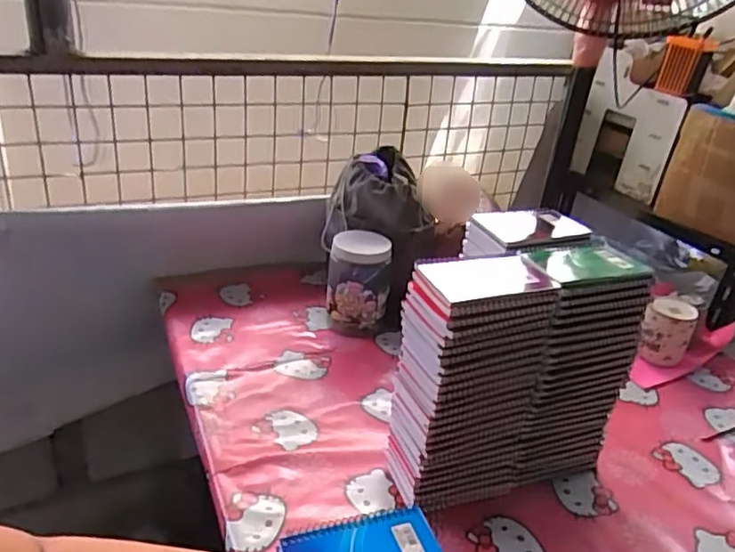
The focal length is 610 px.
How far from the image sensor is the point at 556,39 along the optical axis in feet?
8.766

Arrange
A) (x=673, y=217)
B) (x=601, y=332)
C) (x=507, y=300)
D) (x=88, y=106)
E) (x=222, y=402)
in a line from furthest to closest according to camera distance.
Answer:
1. (x=673, y=217)
2. (x=88, y=106)
3. (x=222, y=402)
4. (x=601, y=332)
5. (x=507, y=300)

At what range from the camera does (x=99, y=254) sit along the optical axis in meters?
1.037

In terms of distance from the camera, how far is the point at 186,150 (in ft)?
3.433

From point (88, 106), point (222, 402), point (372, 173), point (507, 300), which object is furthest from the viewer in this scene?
point (372, 173)

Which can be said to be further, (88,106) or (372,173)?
(372,173)

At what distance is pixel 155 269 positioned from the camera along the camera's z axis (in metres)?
1.082

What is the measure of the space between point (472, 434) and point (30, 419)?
794 mm

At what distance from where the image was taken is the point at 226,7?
2.322 meters

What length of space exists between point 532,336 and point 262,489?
359 mm

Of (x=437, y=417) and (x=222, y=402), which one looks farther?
(x=222, y=402)

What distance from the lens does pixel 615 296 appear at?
675 mm

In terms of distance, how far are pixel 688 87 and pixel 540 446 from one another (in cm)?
87.2

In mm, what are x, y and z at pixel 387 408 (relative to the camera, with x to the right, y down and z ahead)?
(28, 183, 847)

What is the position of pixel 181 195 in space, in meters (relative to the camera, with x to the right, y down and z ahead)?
(-0.326, -0.142, 1.074)

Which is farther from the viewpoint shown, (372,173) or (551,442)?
(372,173)

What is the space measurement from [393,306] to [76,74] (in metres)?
0.617

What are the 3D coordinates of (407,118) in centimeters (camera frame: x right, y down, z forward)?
(7.9, -31.4, 122.1)

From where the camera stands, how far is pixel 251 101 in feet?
3.444

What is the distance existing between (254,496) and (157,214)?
54.7 centimetres

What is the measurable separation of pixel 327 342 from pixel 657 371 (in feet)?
1.797

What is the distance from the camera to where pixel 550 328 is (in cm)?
65.5

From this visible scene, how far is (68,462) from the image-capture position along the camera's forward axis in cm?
108.1
